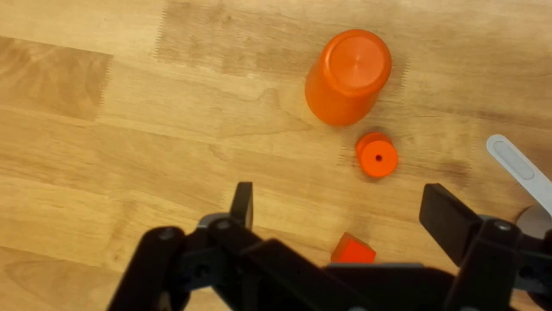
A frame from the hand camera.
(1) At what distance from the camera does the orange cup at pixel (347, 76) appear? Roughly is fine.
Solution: 10in
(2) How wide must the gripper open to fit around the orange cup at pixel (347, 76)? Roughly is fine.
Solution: 2in
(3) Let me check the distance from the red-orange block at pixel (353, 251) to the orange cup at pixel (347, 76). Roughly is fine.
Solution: 6in
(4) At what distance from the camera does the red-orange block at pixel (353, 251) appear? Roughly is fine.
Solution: 12in
